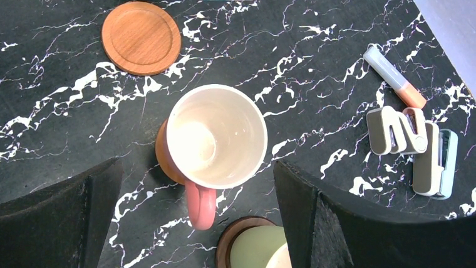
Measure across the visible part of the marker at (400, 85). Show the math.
Physical size ≈ 11.8 cm
Edges: (367, 49), (421, 108)
Apparent size = √((421 - 367)² + (108 - 49)²) = 80 px
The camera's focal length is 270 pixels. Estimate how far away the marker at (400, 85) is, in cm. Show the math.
Distance = focal length × physical size / apparent size = 270 × 11.8 / 80 = 39.8 cm
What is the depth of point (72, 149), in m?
0.28
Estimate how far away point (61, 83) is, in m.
0.29
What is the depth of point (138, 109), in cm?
30.6
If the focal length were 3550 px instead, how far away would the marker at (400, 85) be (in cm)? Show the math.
Distance = focal length × physical size / apparent size = 3550 × 11.8 / 80 = 523.6 cm
